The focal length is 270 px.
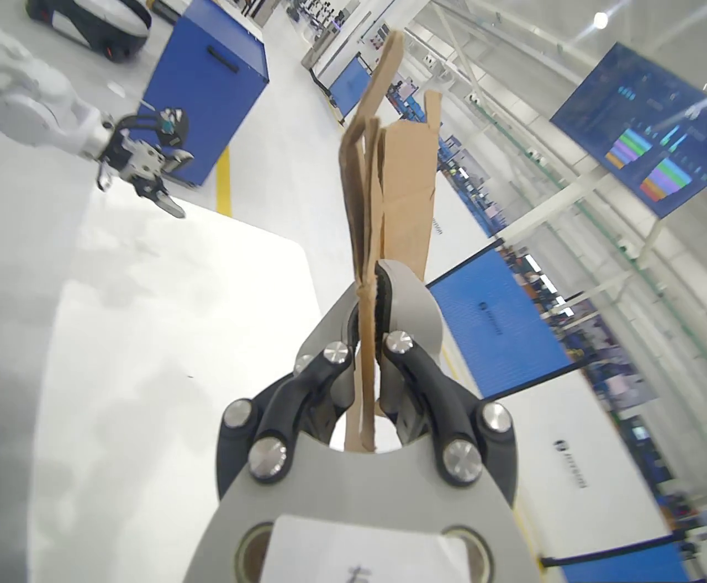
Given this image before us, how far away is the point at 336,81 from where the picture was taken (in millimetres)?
5419

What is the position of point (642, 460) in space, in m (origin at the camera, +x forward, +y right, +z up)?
(2.175, 2.490, -1.641)

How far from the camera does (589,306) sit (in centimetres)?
347.0

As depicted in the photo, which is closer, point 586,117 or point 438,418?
point 438,418

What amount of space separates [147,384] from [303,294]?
509mm

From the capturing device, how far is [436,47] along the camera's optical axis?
5.001m

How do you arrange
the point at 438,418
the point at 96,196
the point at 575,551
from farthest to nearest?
1. the point at 575,551
2. the point at 96,196
3. the point at 438,418

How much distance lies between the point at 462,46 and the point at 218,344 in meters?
6.649

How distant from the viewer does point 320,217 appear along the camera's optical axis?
2.915m

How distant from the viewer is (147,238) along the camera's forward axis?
0.575 m

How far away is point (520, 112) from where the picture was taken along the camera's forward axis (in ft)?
13.543

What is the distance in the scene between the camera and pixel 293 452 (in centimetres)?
6.0

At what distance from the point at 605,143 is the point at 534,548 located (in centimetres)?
393.5

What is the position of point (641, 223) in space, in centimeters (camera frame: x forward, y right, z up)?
(323.9, 351.9, 68.8)

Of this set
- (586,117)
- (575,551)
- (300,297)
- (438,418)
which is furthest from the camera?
(586,117)

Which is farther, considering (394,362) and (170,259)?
(170,259)

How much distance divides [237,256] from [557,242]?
13.856ft

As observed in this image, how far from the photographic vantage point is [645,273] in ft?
10.705

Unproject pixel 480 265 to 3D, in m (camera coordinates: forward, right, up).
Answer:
(3.285, 1.447, 0.148)

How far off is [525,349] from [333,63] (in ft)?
19.720

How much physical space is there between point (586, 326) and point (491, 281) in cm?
150.1

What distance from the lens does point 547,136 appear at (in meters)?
3.760

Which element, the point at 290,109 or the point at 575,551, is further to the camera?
the point at 290,109
